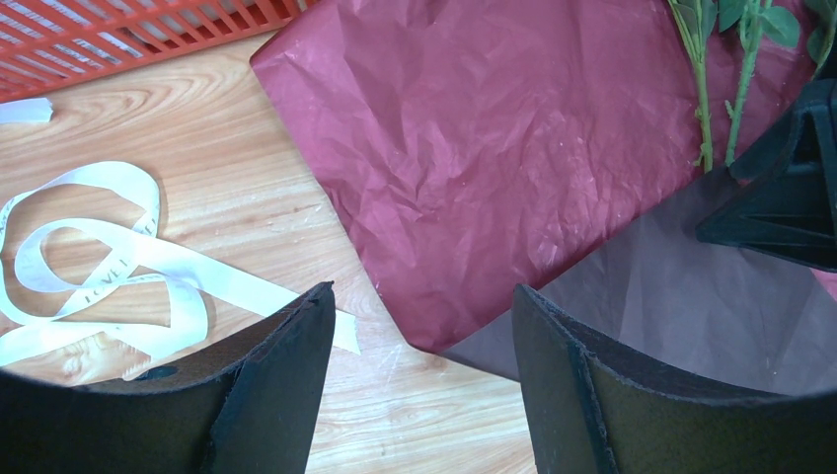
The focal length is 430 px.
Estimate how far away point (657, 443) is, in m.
0.057
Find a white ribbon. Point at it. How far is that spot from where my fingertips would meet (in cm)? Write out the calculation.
Where the fingertips would meet: pixel (422, 290), depth ≈ 14.9 cm
White ribbon: pixel (190, 272), depth ≈ 33.1 cm
Forward = object depth - fingertip depth = 33.1 - 14.9 = 18.2 cm
Right of the fingertips ≈ -18.3 cm
Down from the fingertips ≈ 0.7 cm
Straight-line distance = √(forward² + right² + down²) = √(18.2² + (-18.3)² + 0.7²) = 25.8 cm
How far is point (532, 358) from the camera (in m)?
0.120
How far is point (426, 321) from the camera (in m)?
0.320
